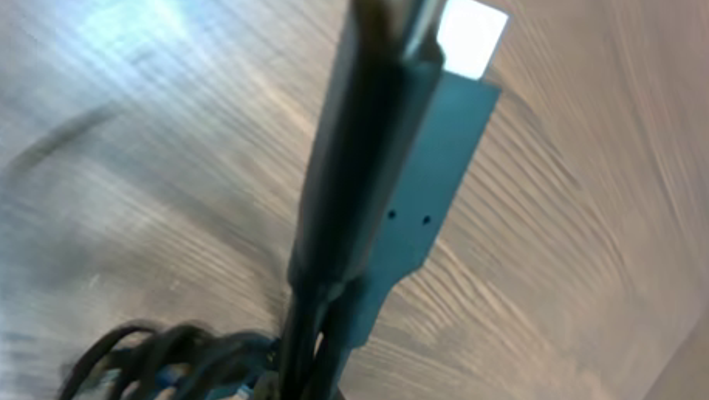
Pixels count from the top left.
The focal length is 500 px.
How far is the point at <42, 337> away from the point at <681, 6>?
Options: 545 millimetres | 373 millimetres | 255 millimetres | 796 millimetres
545 millimetres

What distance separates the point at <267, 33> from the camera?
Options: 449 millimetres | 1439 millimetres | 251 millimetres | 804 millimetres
251 millimetres

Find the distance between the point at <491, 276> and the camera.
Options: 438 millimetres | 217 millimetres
438 millimetres

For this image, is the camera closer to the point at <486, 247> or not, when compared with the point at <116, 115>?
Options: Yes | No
No

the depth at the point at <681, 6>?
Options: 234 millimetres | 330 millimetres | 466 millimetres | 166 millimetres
466 millimetres

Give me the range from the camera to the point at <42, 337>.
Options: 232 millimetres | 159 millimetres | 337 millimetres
232 millimetres

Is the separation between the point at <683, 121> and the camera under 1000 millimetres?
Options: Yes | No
Yes

